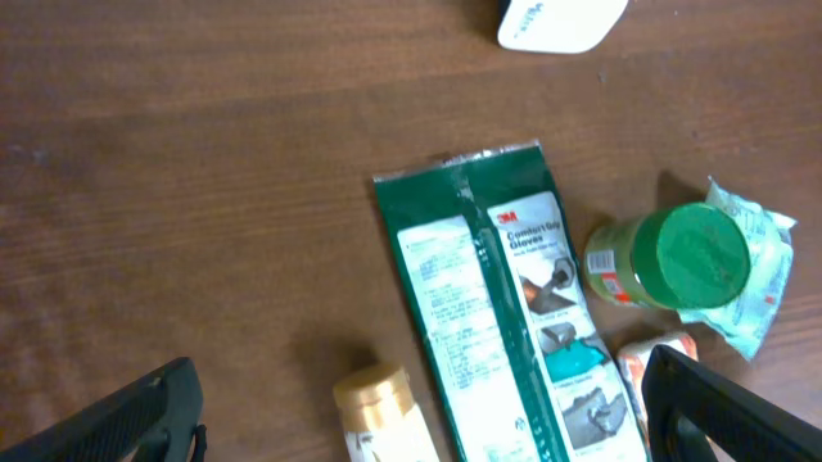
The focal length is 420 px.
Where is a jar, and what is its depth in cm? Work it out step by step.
Pixel: (380, 415)
Edges: (345, 435), (419, 408)
Size in the image = sqrt((419 - 345)^2 + (435 - 408)^2) = 79 px
Physical size: about 4.8 cm
Distance from the camera = focal length * physical size / size in the image = 420 * 4.8 / 79 = 25.5 cm
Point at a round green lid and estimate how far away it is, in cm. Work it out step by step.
Pixel: (691, 258)
Edges: (635, 270), (746, 246)
Size in the image = sqrt((746 - 635)^2 + (270 - 246)^2) = 114 px
Physical size: about 7.3 cm
Distance from the camera = focal length * physical size / size in the image = 420 * 7.3 / 114 = 26.9 cm
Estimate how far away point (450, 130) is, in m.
0.332
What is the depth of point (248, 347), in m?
0.284
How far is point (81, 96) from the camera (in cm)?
29.2
